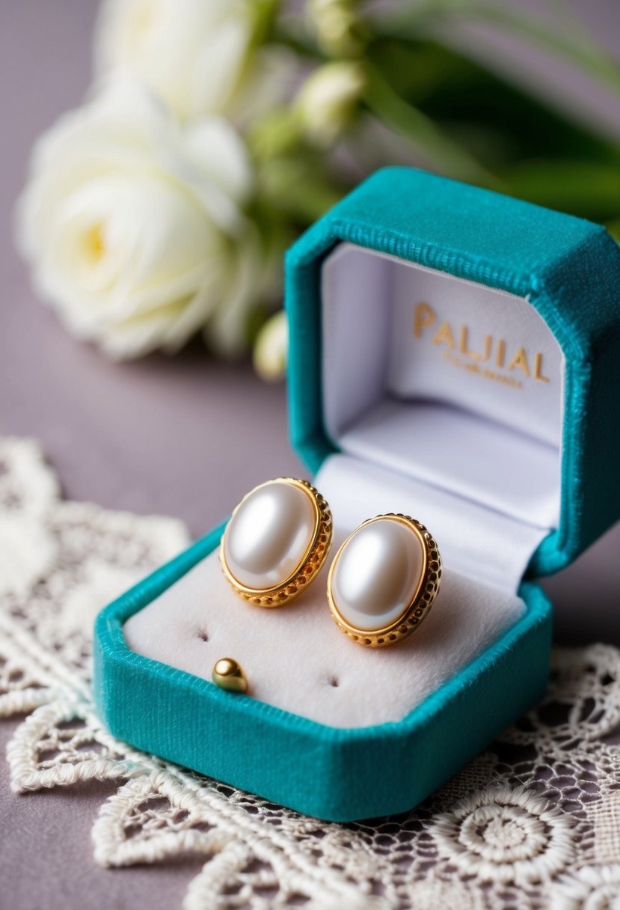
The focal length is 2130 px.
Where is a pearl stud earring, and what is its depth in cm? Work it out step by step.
Location: (384, 580)
Edges: (358, 643), (409, 517)
Apparent size = sqrt((409 - 358)^2 + (643 - 517)^2) = 136 px
Actual size: about 1.8 cm
Distance from the camera = focal length * actual size / apparent size = 2130 * 1.8 / 136 = 28.2 cm
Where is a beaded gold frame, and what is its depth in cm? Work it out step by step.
Location: (304, 563)
Edges: (256, 605), (321, 496)
Apparent size = sqrt((321 - 256)^2 + (605 - 496)^2) = 127 px
Actual size: about 1.7 cm
Distance from the camera = focal length * actual size / apparent size = 2130 * 1.7 / 127 = 28.5 cm
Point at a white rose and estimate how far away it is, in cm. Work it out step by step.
Location: (142, 224)
Edges: (82, 108), (226, 353)
Apparent size = sqrt((226 - 82)^2 + (353 - 108)^2) = 284 px
Actual size: about 4.8 cm
Distance from the camera = focal length * actual size / apparent size = 2130 * 4.8 / 284 = 36.0 cm
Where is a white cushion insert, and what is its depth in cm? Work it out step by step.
Location: (318, 645)
Edges: (125, 634), (509, 626)
Apparent size = sqrt((509 - 125)^2 + (634 - 626)^2) = 384 px
Actual size: about 5.1 cm
Distance from the camera = focal length * actual size / apparent size = 2130 * 5.1 / 384 = 28.3 cm
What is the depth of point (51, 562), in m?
0.328
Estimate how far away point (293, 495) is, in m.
0.289
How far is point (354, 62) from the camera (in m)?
0.359
